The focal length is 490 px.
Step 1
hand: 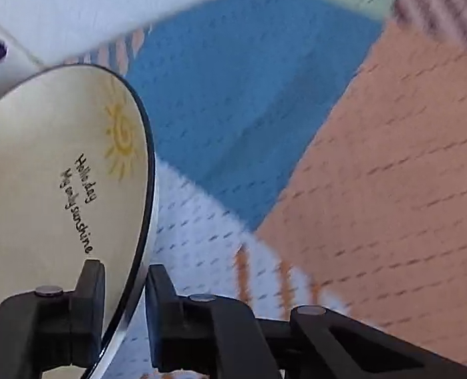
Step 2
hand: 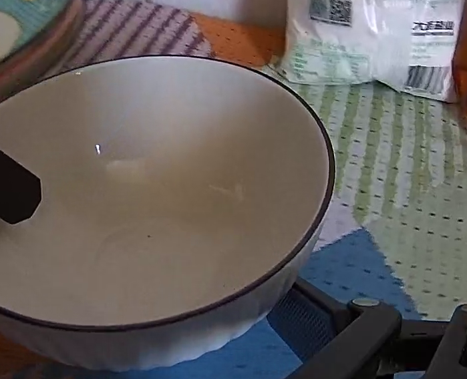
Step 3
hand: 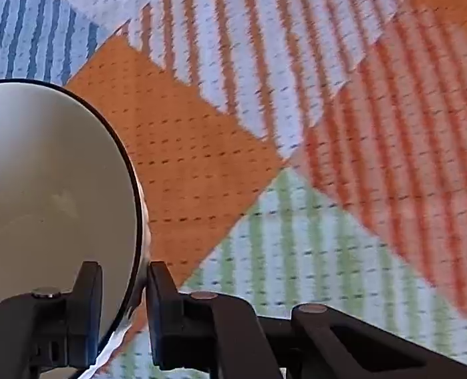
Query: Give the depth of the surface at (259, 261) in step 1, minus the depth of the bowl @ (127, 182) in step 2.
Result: 52 millimetres
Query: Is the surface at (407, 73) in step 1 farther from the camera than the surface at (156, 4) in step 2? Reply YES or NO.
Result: NO
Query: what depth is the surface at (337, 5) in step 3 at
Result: 258 millimetres
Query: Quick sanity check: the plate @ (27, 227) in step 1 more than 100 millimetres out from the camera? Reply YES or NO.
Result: YES
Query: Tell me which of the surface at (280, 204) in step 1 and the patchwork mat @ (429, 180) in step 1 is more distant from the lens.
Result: the surface at (280, 204) in step 1
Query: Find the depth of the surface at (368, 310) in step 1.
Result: 182 millimetres
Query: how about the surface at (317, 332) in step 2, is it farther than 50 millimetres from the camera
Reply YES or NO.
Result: YES
